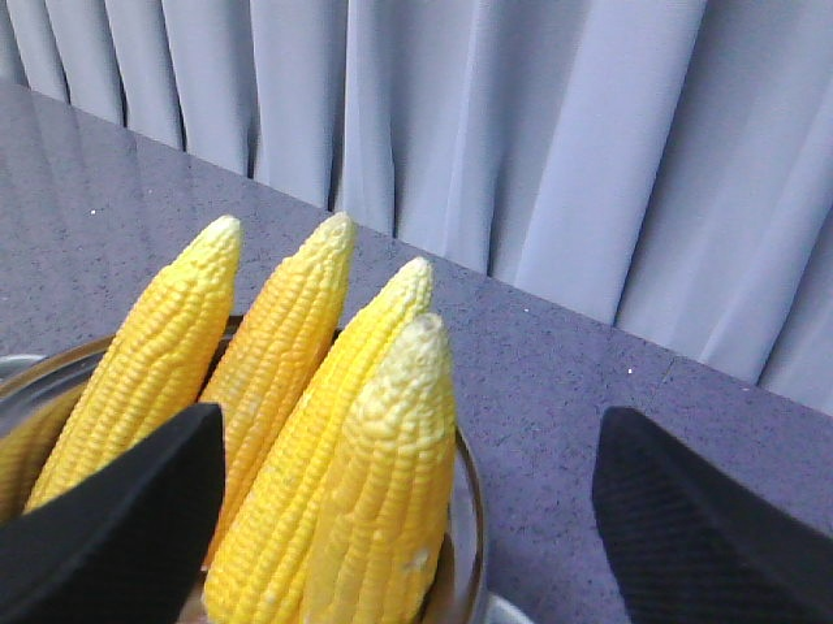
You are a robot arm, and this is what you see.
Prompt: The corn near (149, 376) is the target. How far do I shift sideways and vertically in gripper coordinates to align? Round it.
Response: left: 12 cm, down: 7 cm

